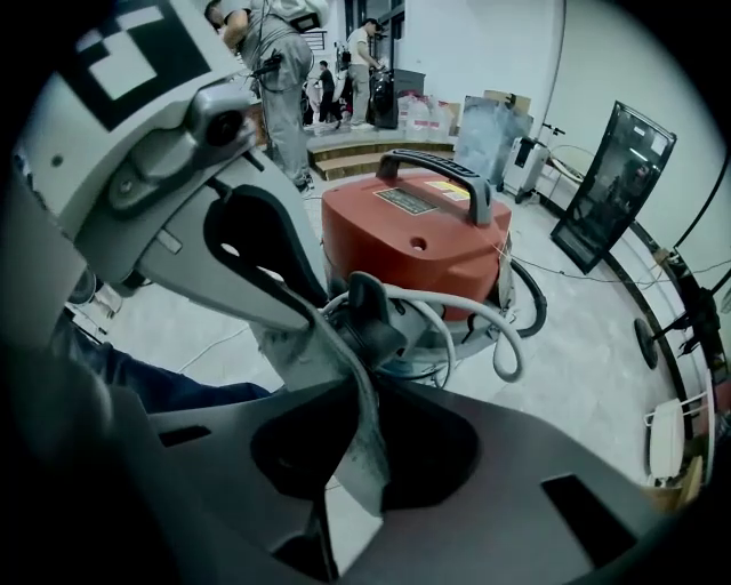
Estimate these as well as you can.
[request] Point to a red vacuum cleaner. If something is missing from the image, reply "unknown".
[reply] (418, 246)
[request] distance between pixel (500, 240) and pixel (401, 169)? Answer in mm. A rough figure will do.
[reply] Around 1796 millimeters
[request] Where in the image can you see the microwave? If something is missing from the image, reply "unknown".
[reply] unknown
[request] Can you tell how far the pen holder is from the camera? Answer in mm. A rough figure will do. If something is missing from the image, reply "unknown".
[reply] unknown
